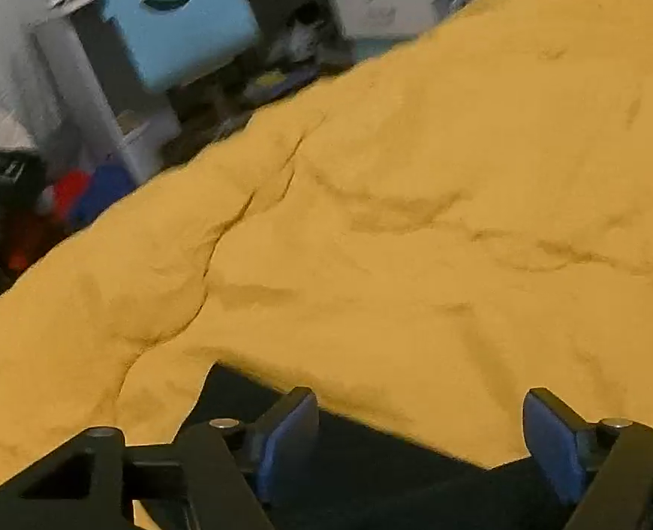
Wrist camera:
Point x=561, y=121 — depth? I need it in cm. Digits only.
41.6
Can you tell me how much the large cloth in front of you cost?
No, I can't tell its price just from looking at it.
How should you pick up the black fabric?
Pinch a fold gently and lift slowly.
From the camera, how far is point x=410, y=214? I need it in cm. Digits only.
38.7
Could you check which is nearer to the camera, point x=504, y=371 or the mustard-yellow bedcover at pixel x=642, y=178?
point x=504, y=371
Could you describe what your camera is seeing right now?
A wrinkled yellow cover fills most of my view, with a piece of black fabric lying at the bottom between my gripper's two fingers. In the blurry background at the upper left there is a light blue object, along with some clutter that includes red and dark blue items.
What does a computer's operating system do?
It manages the computer's hardware and lets other programs run on it.
